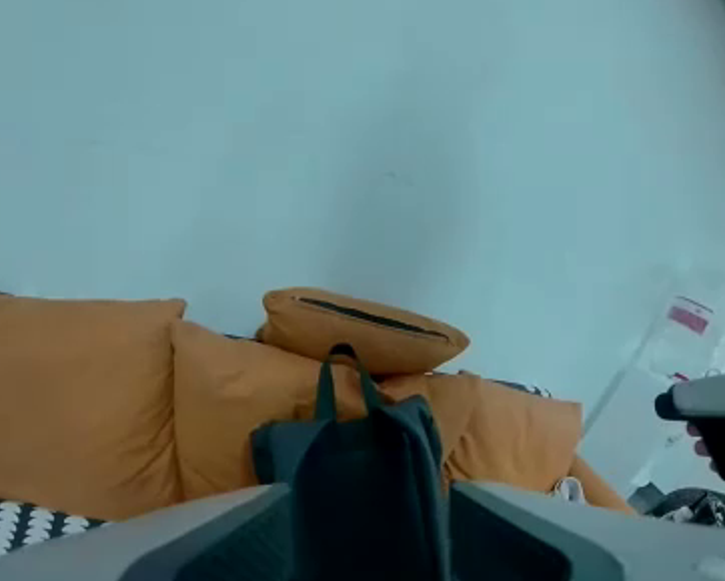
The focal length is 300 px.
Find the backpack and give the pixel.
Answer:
[365, 515]

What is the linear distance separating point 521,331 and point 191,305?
0.770 meters

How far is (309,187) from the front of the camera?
20.18 inches

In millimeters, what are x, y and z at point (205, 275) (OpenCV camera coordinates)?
(-272, -32, 502)

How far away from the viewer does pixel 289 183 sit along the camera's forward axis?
50.3cm

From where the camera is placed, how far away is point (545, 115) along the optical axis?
574 millimetres

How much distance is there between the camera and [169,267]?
0.478 meters

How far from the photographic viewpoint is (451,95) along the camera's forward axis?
1.709ft

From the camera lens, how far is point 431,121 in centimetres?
52.8

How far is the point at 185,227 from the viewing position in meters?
0.470

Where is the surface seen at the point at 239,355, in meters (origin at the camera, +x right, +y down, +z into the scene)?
(-0.176, 0.088, 0.407)

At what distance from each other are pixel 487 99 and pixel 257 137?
436mm

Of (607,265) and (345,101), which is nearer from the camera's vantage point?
(345,101)

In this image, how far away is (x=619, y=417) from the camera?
892 millimetres

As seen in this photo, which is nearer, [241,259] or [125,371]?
[125,371]

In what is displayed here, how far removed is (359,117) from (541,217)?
46.3 cm

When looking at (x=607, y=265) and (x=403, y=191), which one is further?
(x=607, y=265)

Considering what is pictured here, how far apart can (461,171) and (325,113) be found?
0.275 m
